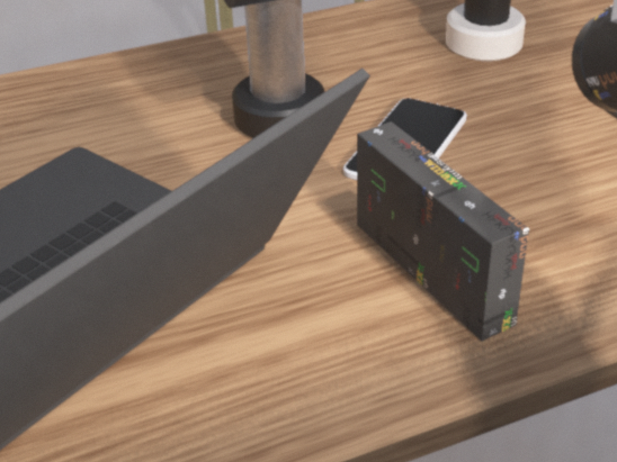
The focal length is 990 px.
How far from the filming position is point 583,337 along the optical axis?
0.742 meters

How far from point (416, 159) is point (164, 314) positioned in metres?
0.225

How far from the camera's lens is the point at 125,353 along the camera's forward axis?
0.740m

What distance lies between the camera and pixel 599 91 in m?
0.585

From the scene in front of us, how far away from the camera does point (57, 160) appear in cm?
93.4

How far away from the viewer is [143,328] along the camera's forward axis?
28.72 inches

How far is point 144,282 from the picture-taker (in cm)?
63.3

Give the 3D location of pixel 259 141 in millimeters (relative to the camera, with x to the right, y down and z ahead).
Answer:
(-29, -54, 601)

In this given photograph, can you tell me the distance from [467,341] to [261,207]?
0.185 m

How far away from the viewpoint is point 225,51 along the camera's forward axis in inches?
44.23

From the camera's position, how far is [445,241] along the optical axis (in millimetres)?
738

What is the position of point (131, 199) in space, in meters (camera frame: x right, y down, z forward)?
(-0.156, -0.028, 0.881)

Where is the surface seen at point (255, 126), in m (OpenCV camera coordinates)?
(-0.051, -0.101, 0.961)

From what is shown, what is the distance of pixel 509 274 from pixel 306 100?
1.081 ft

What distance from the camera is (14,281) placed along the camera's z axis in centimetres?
79.7

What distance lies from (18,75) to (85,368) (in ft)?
1.665
